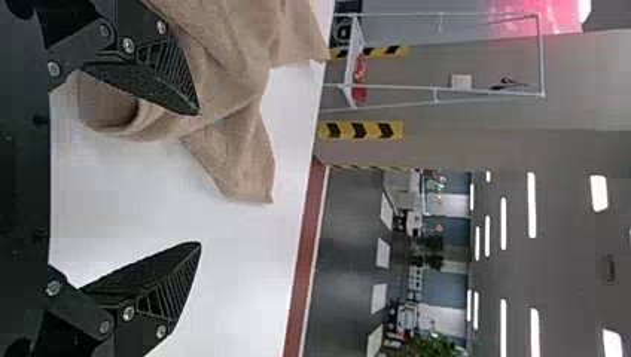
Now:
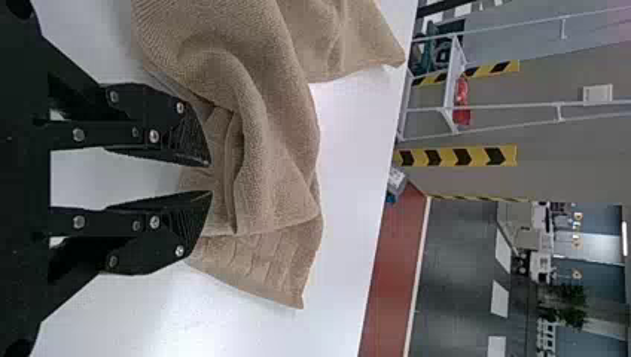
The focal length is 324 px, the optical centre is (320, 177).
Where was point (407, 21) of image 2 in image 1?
[327, 14]
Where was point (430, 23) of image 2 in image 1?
[335, 1]
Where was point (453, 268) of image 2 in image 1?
[347, 230]
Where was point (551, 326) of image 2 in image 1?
[419, 270]
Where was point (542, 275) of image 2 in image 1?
[415, 230]
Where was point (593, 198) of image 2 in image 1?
[454, 167]
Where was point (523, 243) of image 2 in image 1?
[402, 204]
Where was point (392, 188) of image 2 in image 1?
hidden
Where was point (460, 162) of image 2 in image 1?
[357, 135]
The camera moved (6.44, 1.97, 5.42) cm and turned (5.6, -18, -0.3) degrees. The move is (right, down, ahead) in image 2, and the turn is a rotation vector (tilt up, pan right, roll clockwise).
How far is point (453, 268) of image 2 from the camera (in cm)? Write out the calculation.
In image 1: (347, 230)
Lens distortion: small
Without the rotation = (347, 230) rotated by (-5.6, 18, 0.3) degrees = (458, 270)
Parallax in x = 458 - 453 = 5 px, too small to triangulate
Depth ~ 373.6 cm
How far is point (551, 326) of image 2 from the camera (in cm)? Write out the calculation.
In image 1: (419, 270)
Lens distortion: small
Without the rotation = (419, 270) rotated by (-5.6, 18, 0.3) degrees = (553, 326)
Parallax in x = 553 - 551 = 2 px, too small to triangulate
Depth ~ 1093.3 cm
